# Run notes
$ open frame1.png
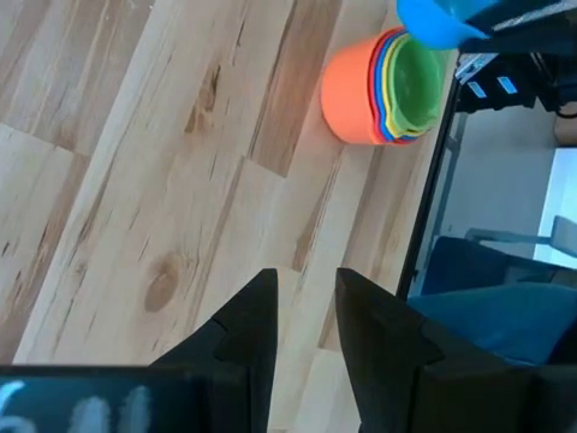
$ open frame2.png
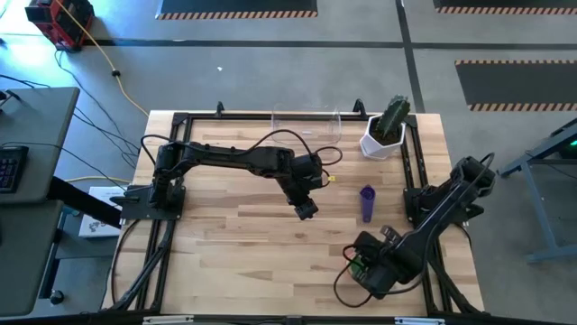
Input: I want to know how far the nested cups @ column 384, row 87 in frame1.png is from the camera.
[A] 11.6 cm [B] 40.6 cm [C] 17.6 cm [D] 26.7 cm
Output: D
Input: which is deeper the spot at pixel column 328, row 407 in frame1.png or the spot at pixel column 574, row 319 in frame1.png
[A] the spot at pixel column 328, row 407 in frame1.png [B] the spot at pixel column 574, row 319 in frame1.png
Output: B
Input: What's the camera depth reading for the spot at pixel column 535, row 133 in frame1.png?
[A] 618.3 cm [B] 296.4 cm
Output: B
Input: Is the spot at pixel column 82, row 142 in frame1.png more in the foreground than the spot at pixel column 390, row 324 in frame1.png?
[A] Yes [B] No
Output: B
